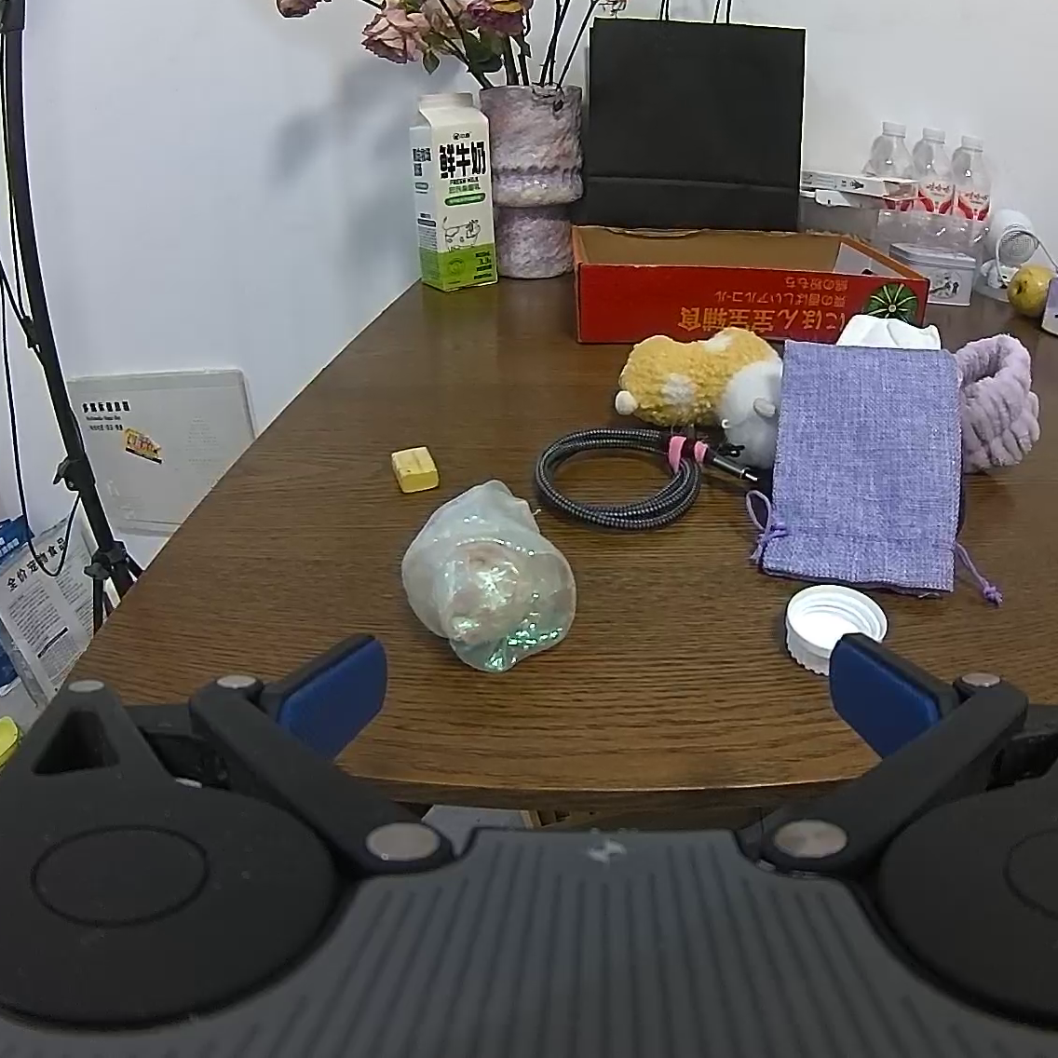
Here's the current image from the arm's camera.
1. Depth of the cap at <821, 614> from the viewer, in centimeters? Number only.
26.9
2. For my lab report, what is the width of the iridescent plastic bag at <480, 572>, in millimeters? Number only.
56
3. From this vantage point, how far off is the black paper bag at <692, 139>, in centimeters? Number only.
75.2
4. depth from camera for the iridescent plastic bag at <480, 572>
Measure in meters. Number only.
0.241
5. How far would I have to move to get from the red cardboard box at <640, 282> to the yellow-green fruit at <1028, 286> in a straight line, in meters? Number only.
0.544
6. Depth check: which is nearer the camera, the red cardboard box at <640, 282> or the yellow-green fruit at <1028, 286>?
red cardboard box
